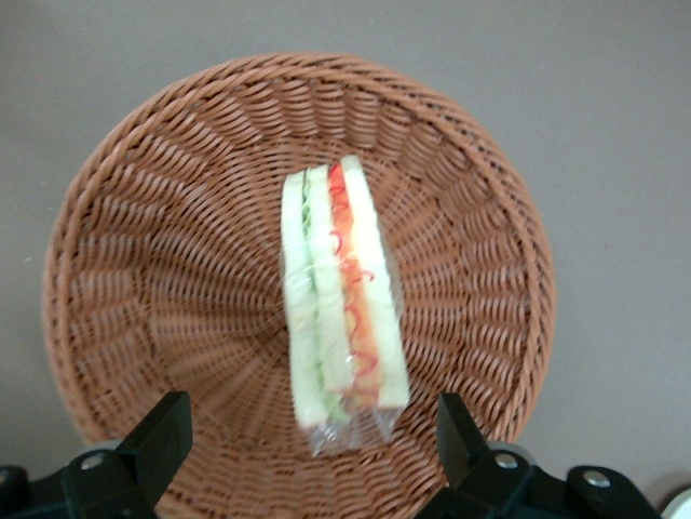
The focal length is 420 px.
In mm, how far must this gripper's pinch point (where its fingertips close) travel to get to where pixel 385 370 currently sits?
30

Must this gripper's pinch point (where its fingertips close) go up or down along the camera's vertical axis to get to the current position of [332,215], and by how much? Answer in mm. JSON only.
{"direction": "up", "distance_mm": 77}

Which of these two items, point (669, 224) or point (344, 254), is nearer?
point (344, 254)

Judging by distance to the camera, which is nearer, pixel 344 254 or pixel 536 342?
pixel 344 254

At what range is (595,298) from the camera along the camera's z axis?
0.30 meters

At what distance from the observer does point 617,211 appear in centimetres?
29.5

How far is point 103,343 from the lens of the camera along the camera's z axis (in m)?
0.26

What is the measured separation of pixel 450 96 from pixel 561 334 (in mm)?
186

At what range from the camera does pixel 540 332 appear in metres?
0.24

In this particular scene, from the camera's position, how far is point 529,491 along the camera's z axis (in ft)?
0.32

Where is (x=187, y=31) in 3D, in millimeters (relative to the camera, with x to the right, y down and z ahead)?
(-106, -154, 275)

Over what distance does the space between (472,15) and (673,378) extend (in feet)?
0.98

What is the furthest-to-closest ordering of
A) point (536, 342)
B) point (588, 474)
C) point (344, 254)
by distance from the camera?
point (536, 342) → point (344, 254) → point (588, 474)

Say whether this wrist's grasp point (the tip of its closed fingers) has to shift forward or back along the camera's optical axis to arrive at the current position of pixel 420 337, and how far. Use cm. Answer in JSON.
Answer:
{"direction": "forward", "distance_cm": 11.6}

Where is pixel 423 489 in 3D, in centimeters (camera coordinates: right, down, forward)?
(4.6, 13.7, 25.5)

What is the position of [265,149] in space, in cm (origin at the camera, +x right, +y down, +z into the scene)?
(-5.4, -7.4, 27.0)

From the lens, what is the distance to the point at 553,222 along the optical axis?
29.4 centimetres

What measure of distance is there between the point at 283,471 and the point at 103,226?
0.642 ft

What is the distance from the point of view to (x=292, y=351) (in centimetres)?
18.0

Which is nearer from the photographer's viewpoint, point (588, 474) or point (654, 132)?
point (588, 474)

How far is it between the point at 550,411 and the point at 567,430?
0.02 meters

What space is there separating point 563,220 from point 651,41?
132 mm

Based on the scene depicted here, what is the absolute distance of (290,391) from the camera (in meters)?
0.28

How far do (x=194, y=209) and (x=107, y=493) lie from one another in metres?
0.21

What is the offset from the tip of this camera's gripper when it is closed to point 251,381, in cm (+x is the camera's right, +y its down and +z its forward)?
(-5.4, 2.6, 12.1)

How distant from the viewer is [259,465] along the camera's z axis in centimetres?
28.6

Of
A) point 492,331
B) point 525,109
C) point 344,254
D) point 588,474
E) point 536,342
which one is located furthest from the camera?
point 525,109
